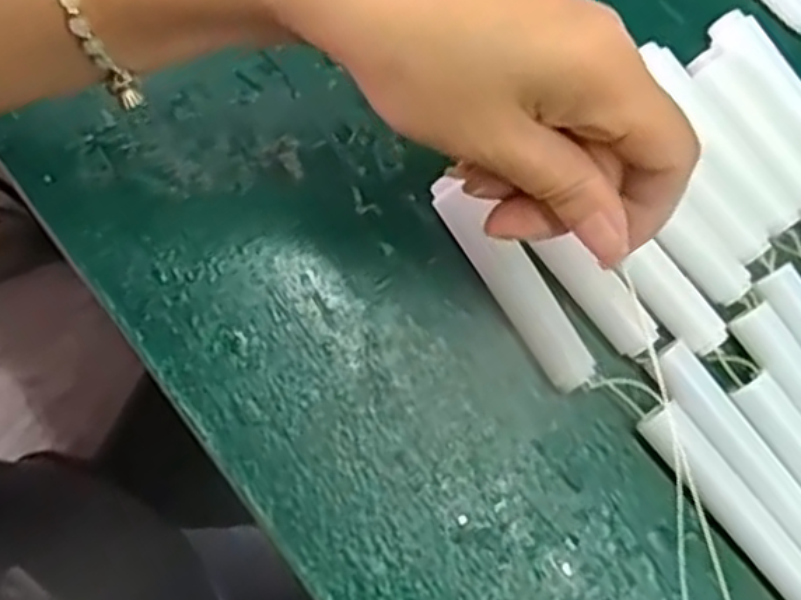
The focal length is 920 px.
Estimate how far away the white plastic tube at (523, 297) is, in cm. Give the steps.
Edge pixels: (444, 176), (584, 386)
Real span ≈ 9.4 cm
Span in the image = √((584 - 444)² + (386 - 176)²) = 252 px
Depth = focal length · real span / span in the image = 920 · 9.4 / 252 = 34.3 cm
